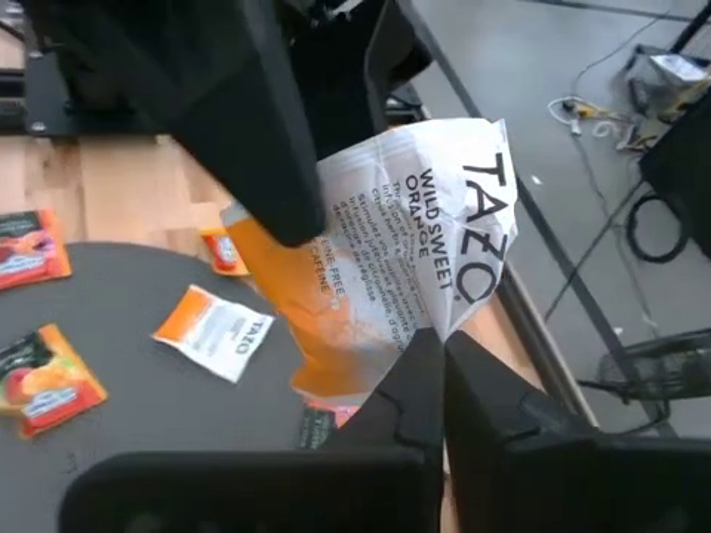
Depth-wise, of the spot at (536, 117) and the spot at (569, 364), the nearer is the spot at (569, 364).
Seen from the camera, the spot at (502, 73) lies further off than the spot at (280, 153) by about 90.0 in.
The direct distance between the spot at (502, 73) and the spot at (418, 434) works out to 103.8 in.
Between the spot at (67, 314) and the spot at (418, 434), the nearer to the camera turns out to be the spot at (418, 434).
